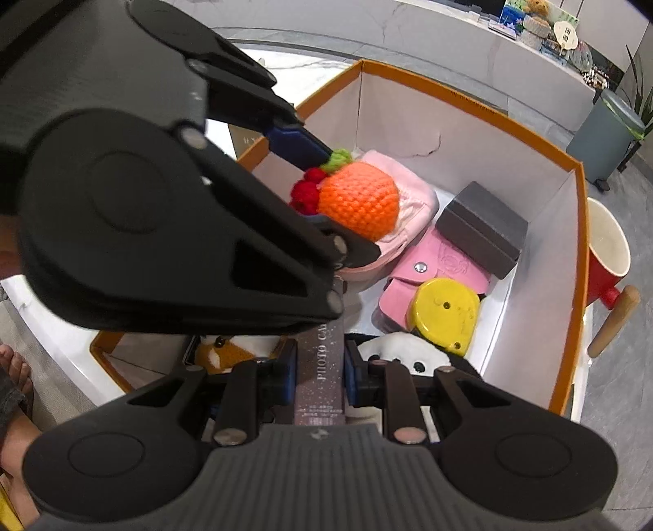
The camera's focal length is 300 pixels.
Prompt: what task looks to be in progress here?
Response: The gripper seems to be picking up or placing an orange crocheted item at the box of small objects.

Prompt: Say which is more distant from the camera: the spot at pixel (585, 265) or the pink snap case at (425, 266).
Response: the pink snap case at (425, 266)

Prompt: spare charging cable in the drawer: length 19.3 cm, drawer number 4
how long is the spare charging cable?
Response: The spare charging cable is 19.3 cm long.

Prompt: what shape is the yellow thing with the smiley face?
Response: Round, like a disc

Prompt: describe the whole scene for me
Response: A black gripper reaches over an open white box with orange-brown edges, its jaws around an orange crocheted item with red and green parts. The box also holds pink cases, a dark grey box, a yellow smiley disc and some plush-looking items. Around it are a red and white mug, a grey bin, a grey floor and part of someone's bare feet.

